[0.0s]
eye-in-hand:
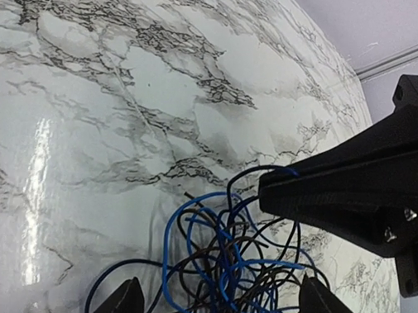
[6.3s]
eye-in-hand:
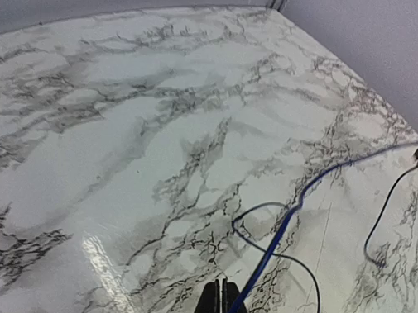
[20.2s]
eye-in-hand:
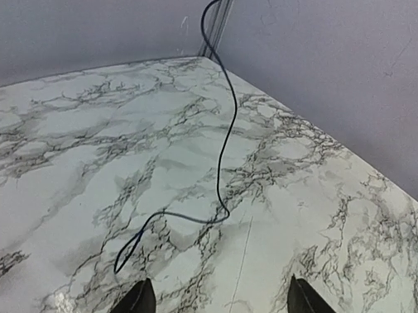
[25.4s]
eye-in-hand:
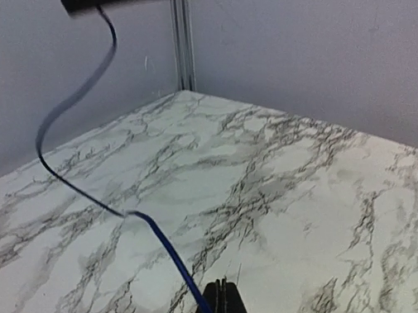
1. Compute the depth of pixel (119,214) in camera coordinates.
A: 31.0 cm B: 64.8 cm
A
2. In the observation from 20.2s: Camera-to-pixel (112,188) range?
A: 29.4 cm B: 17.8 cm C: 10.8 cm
A
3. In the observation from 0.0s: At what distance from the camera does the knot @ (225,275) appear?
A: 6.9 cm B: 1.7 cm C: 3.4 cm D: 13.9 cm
D
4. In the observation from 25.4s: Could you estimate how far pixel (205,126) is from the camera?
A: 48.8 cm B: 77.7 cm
A
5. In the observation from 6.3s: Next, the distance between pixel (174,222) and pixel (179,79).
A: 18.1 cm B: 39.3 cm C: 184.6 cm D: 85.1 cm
A
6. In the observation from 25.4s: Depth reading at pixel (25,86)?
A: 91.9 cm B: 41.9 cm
B
